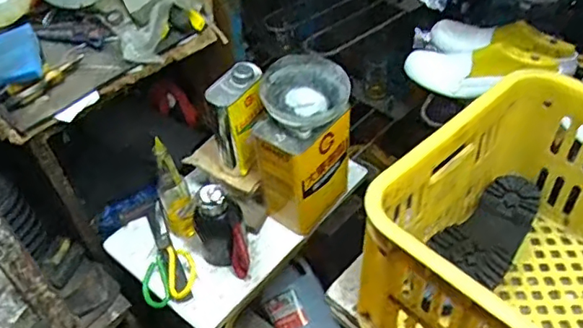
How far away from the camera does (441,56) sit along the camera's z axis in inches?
41.60

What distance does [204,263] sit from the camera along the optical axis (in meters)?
1.02

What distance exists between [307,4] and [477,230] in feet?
2.98

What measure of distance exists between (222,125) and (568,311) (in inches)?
24.34

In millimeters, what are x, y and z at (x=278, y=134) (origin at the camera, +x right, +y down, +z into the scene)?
(-22, -51, 964)

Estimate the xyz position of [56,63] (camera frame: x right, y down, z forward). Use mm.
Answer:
(-404, -172, 966)

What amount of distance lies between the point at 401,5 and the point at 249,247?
659 mm

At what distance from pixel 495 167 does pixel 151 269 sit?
615 millimetres

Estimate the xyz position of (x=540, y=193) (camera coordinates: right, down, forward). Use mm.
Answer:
(370, 43, 836)

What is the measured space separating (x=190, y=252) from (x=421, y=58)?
1.853 ft

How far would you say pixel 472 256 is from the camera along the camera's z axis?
0.74 meters

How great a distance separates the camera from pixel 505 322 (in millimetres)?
482

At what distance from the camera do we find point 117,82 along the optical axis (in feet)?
3.20

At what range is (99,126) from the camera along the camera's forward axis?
1.24m

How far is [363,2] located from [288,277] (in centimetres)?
66.8

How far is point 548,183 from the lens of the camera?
821 mm

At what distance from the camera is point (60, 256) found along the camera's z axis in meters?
1.18

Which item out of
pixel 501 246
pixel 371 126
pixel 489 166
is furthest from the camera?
pixel 371 126

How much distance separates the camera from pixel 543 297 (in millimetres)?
746

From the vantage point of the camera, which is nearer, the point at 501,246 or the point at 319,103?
the point at 501,246

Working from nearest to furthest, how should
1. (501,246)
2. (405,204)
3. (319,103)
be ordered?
(405,204), (501,246), (319,103)

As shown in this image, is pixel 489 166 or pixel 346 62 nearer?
pixel 489 166

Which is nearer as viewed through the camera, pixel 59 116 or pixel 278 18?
pixel 59 116
